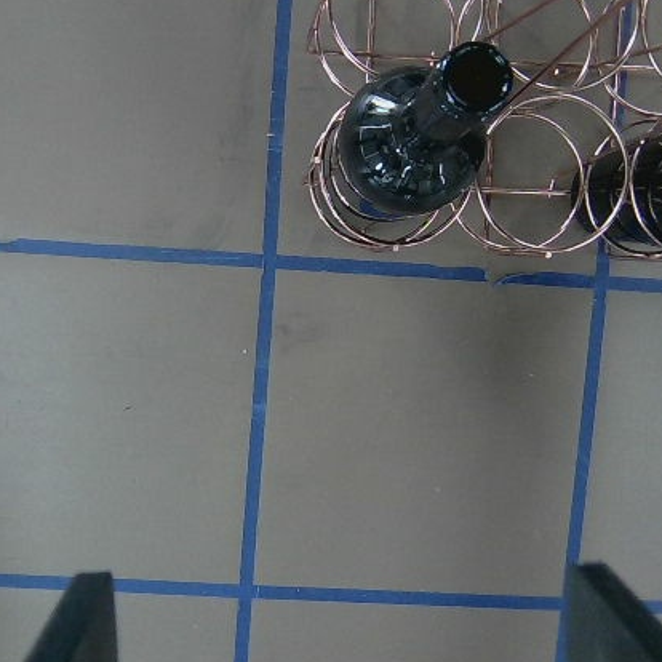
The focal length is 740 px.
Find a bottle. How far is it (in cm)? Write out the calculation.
Pixel: (413, 127)
Endpoints: (407, 68), (457, 196)
Apparent size = sqrt((457 - 407)^2 + (196 - 68)^2) = 137 px
Real size: about 6.5 cm
Depth = focal length * real size / apparent size = 740 * 6.5 / 137 = 35.1 cm
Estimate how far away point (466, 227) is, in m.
0.475
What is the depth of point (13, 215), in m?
0.507
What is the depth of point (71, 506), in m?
0.526
